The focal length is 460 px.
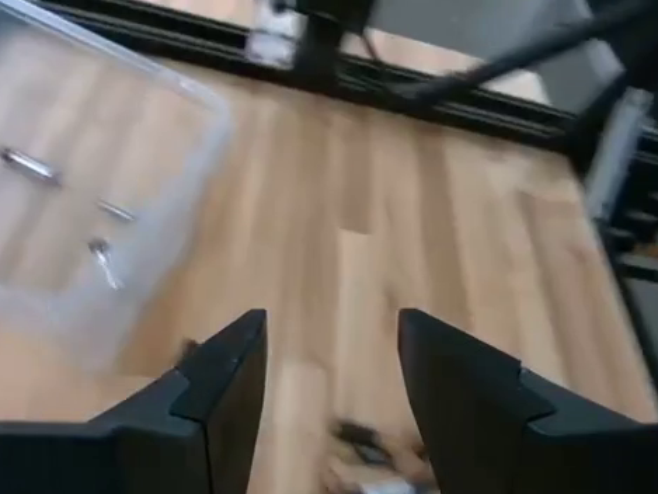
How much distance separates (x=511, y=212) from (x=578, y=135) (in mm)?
175

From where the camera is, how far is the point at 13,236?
1.174 ft

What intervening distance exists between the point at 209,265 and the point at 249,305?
51 millimetres

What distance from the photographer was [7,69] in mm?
453

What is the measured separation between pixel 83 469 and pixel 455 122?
24.68 inches

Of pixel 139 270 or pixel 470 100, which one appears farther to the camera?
pixel 470 100

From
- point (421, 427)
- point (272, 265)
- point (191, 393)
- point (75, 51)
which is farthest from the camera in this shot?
point (75, 51)

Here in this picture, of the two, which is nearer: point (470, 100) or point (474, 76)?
point (474, 76)

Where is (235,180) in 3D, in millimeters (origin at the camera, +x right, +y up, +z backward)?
(-96, 68, -458)

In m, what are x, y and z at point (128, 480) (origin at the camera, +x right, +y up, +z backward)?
(-0.016, -0.019, -0.035)

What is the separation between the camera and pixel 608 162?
582 millimetres

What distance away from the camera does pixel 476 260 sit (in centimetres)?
48.8

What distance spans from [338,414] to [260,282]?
12.9 centimetres

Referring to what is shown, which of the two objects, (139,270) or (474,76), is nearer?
(139,270)

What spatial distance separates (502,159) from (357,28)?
0.248 meters

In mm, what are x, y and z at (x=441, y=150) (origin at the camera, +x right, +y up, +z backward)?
(138, 119, -575)

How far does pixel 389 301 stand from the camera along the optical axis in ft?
1.407

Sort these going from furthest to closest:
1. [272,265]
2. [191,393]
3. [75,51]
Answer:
[75,51], [272,265], [191,393]

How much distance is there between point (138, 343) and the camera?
34.1cm

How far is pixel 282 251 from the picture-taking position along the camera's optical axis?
0.426m

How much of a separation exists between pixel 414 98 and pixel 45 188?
0.432 meters

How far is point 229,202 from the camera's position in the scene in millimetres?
440

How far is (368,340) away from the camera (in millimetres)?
400
